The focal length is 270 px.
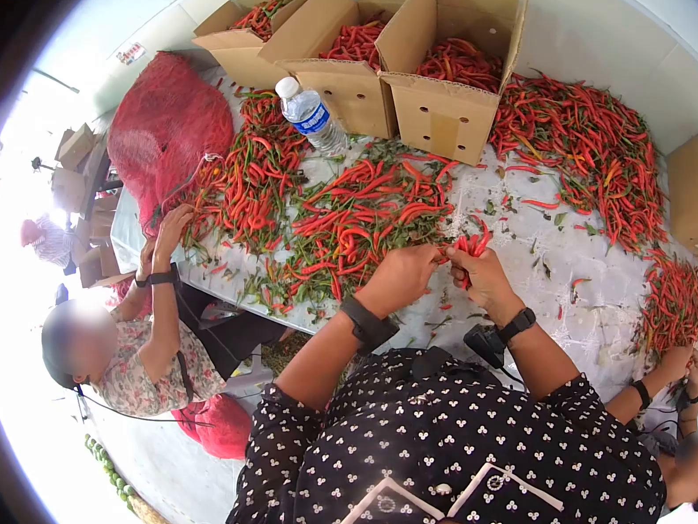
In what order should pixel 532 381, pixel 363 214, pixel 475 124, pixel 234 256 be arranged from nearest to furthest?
pixel 532 381 → pixel 475 124 → pixel 363 214 → pixel 234 256

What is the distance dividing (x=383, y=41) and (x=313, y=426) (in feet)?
1.545

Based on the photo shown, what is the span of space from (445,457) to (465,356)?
11.97 inches

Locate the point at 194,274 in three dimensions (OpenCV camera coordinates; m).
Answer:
(-0.382, 0.024, 0.590)

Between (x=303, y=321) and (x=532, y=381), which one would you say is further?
(x=303, y=321)

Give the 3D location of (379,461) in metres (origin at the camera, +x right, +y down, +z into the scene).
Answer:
(0.017, 0.151, 0.165)

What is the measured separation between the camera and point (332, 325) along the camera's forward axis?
33.7 cm

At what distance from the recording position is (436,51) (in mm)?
380

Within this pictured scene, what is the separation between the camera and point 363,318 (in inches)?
13.10

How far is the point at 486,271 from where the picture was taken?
34.2cm

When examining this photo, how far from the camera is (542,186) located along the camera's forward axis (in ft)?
1.386

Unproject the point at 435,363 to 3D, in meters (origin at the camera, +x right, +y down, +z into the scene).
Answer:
(0.112, 0.135, 0.331)

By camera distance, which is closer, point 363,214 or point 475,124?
point 475,124

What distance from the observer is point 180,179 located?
615mm

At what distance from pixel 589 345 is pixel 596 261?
6.84 inches

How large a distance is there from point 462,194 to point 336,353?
354 mm

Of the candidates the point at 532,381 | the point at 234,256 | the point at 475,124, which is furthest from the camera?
the point at 234,256

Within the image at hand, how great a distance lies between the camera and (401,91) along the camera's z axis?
0.315m

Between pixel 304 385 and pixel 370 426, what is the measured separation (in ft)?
0.405

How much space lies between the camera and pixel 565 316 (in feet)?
1.266

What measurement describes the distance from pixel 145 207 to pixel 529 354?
38.83 inches

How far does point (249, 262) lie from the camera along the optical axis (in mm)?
549
